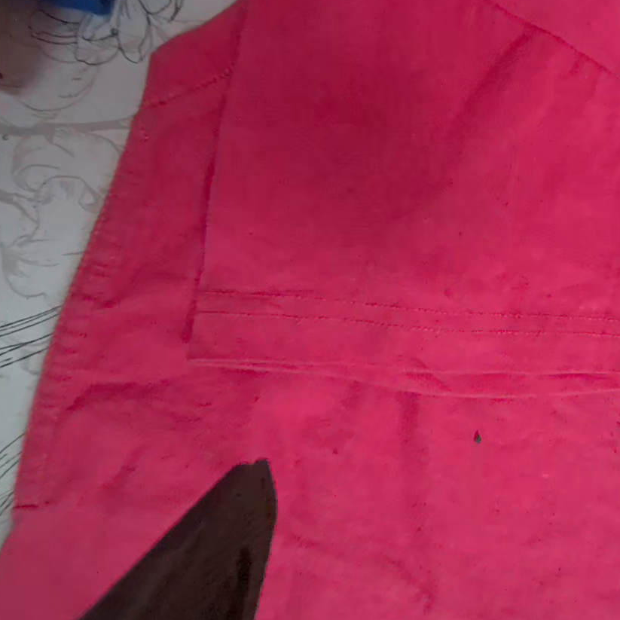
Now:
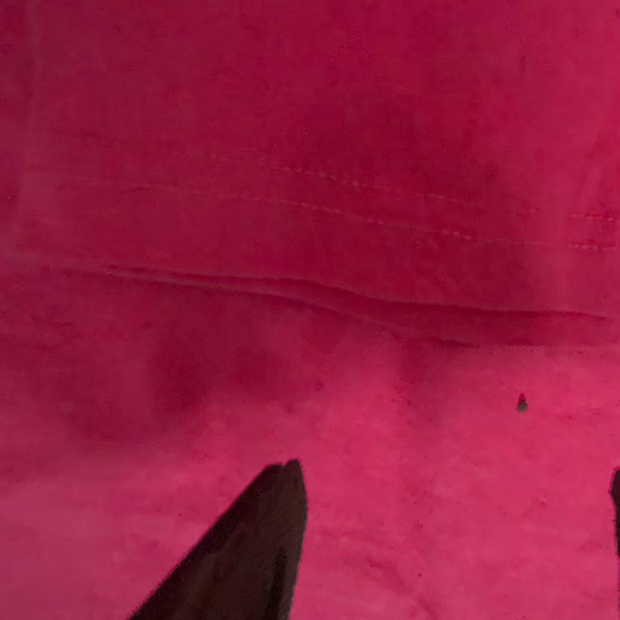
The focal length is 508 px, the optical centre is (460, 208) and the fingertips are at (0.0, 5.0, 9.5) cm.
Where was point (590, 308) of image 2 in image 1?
[512, 370]
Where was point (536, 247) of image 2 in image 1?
[477, 335]
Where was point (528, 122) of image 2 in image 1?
[466, 265]
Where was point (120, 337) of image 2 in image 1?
[237, 409]
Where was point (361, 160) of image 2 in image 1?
[378, 293]
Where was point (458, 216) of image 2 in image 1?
[433, 320]
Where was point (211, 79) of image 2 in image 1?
[299, 256]
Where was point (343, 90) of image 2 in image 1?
[367, 257]
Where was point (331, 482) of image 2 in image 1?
[361, 500]
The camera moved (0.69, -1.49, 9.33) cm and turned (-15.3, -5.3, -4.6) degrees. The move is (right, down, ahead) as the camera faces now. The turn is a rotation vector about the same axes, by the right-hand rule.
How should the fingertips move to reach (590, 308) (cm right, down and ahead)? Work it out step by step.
Match in image 1: (512, 370)
Lens distortion: small, but non-square pixels can throw off triangulation
Estimated depth ≈ 12.6 cm
Right of the camera ≈ 3.2 cm
Down from the camera ≈ 2.3 cm
Offset = (right, down, depth) - fingertips = (3.2, 2.3, 12.6) - (0.0, 5.0, 9.5) = (3.2, -2.7, 3.1) cm
Between the fingers? no
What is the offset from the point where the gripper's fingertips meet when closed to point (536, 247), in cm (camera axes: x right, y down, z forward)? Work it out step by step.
Match in image 1: (477, 335)
Lens distortion: small, but non-square pixels can throw off triangulation
Estimated depth ≈ 12.1 cm
Right of the camera = (x - centre x) × depth / focal length = (536 - 460) × 12.1 / 508 = 1.8 cm
Down from the camera = (y - centre y) × depth / focal length = (247 - 208) × 12.1 / 508 = 0.9 cm
Offset = (right, down, depth) - fingertips = (1.8, 0.9, 12.1) - (0.0, 5.0, 9.5) = (1.8, -4.1, 2.6) cm
Between the fingers? no
